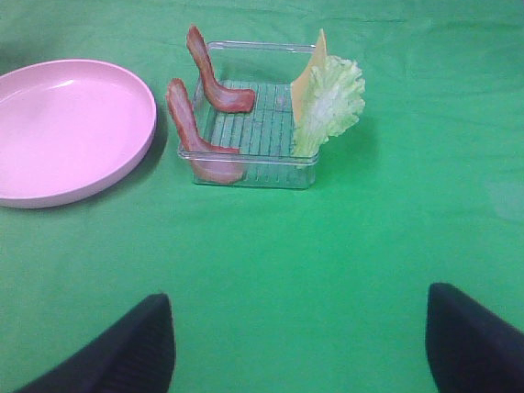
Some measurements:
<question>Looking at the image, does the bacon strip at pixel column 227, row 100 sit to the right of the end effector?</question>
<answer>Nope.</answer>
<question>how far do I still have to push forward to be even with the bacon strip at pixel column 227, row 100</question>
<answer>0.440 meters.</answer>
